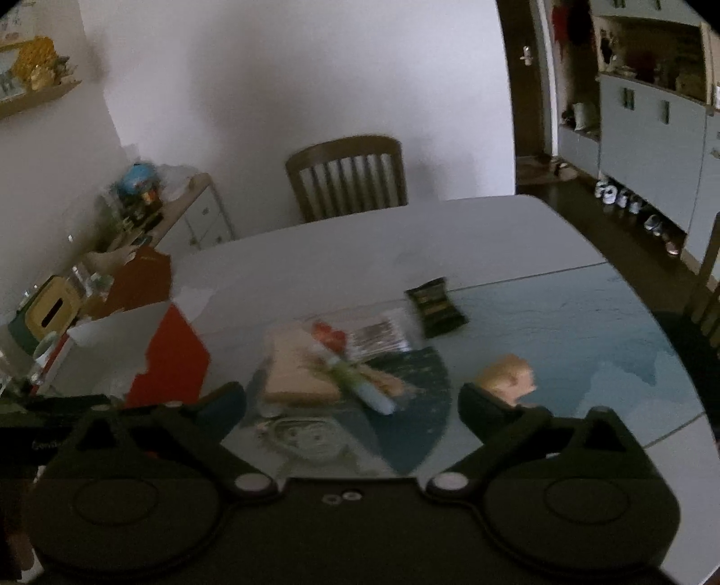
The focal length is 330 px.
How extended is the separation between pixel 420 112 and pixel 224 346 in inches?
44.62

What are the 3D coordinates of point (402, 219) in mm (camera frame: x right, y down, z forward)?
(97, -174, 640)

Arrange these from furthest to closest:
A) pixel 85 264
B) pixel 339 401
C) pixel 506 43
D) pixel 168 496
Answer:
pixel 506 43, pixel 85 264, pixel 339 401, pixel 168 496

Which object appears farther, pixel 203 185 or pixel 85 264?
pixel 203 185

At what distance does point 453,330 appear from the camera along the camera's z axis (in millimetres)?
403

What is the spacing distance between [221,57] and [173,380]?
120.4cm

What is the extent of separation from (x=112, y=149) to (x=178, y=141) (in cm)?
30.8

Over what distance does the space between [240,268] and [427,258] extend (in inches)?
14.19

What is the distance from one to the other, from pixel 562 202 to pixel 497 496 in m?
2.606

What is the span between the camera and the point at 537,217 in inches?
21.79

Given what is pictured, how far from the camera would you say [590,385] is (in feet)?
0.958

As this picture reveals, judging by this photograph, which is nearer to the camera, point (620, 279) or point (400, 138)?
point (620, 279)

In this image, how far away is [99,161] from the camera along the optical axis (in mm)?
940

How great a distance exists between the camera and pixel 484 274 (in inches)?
18.40

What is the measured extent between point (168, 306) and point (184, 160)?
1.109 m

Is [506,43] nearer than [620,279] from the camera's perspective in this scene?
No

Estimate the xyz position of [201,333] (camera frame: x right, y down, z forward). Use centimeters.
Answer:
(-24.8, 4.3, 51.2)

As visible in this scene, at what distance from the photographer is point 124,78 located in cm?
89.6

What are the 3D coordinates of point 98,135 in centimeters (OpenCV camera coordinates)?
(-102.5, -69.5, 92.3)

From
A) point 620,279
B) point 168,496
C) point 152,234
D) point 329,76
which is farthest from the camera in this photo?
point 329,76

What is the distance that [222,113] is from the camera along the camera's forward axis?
1.083m

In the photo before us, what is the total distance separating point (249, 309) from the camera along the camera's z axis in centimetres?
53.0

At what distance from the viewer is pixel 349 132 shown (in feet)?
3.859
